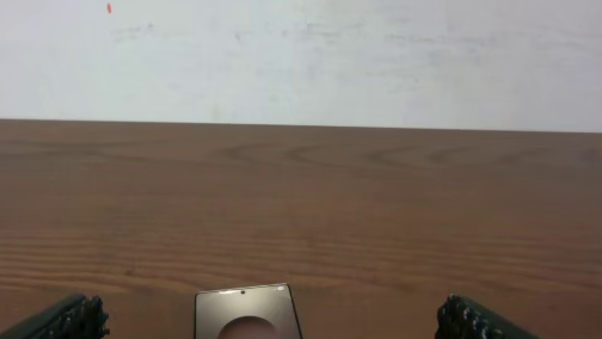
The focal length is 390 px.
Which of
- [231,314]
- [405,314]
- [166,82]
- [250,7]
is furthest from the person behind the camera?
[166,82]

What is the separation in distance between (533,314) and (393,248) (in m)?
0.120

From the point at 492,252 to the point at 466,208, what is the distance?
0.073 meters

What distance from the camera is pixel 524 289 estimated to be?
343 millimetres

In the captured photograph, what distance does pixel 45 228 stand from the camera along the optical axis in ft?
1.169

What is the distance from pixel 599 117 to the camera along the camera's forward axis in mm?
691

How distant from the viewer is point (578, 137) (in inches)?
25.89

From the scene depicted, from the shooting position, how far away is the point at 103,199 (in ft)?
1.321

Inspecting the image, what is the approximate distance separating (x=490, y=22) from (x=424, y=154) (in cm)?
22.2

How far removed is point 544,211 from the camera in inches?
17.90

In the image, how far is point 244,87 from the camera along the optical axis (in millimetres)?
600

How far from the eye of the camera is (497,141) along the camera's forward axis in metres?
0.618

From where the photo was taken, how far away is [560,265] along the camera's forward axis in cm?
37.6

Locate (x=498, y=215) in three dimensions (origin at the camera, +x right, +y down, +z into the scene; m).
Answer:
(0.217, 0.051, 0.441)

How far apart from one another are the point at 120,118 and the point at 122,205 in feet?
0.852

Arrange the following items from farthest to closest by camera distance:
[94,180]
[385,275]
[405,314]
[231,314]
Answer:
1. [94,180]
2. [385,275]
3. [405,314]
4. [231,314]

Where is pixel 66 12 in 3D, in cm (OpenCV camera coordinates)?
(-33.0, -22.1, 52.3)

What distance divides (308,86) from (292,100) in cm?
3.4

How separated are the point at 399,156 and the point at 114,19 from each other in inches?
17.55

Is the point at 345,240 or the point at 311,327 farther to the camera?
the point at 345,240

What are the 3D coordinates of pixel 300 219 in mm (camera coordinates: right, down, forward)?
(-1, 51, 402)

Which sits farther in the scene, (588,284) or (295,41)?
(295,41)

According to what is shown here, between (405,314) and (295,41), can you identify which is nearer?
(405,314)
